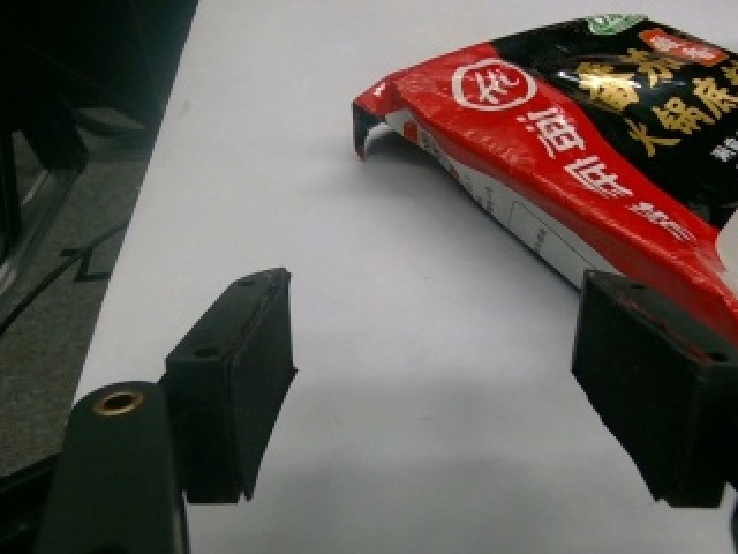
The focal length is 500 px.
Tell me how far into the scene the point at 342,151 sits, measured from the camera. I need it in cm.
20.3 centimeters.

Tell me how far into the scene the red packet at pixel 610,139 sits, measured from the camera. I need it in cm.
15.6 centimeters.

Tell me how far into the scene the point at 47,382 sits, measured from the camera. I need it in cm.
86.0 centimeters.

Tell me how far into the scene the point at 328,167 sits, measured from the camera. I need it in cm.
19.6 centimeters.

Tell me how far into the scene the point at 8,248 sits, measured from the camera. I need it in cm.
104.2 centimeters.

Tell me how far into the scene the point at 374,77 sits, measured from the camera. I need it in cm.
24.2 centimeters.

